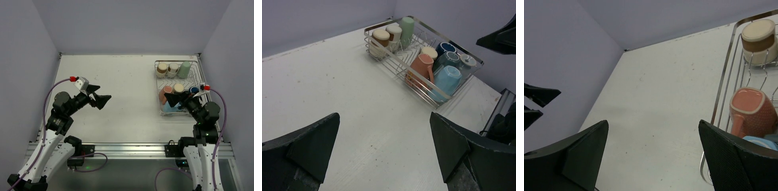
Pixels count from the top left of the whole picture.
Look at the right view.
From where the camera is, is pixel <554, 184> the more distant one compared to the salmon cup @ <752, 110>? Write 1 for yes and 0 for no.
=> 0
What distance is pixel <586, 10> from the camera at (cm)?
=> Somewhere near 86.9 centimetres.
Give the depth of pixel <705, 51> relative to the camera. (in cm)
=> Looks like 57.3 centimetres.
